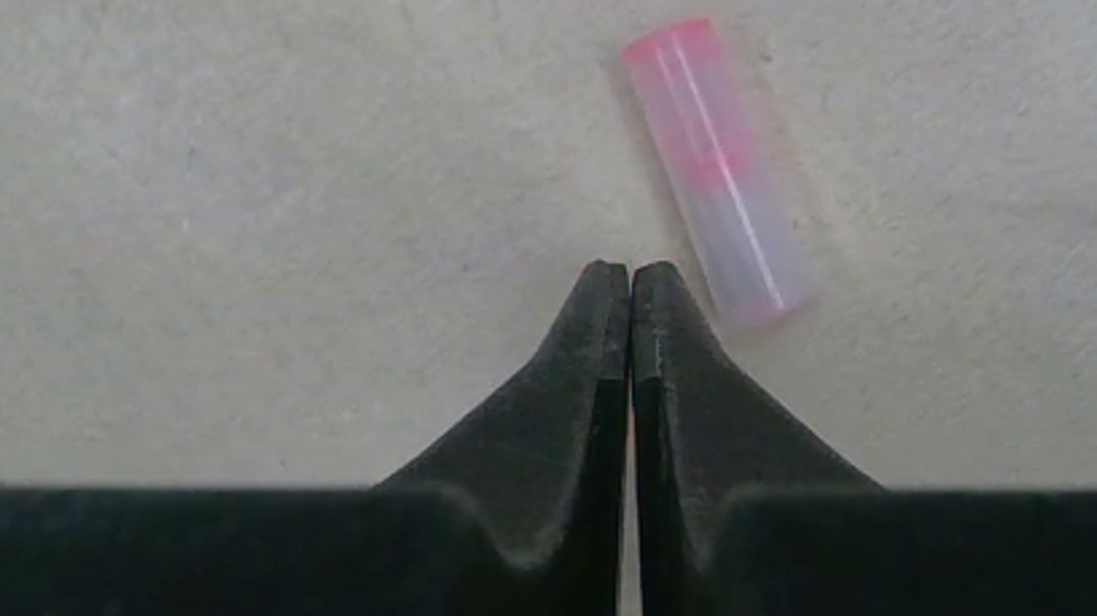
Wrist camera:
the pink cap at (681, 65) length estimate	4.1 centimeters
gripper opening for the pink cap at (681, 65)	1.2 centimeters
